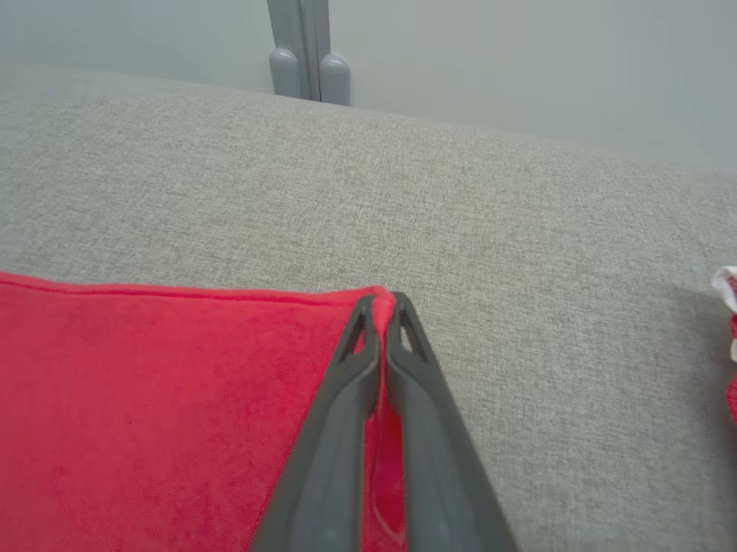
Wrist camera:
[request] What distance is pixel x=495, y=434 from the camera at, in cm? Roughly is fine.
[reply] That's 14 centimeters.
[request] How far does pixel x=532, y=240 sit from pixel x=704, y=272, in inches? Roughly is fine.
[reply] About 3 inches.
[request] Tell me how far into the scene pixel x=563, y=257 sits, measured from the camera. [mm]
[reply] I'd say 180 millimeters.
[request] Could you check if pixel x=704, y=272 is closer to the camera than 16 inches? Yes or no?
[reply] yes
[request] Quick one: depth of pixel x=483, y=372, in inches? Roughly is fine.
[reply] That's 6 inches.
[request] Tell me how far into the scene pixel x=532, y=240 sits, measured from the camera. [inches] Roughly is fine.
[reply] Approximately 7 inches.
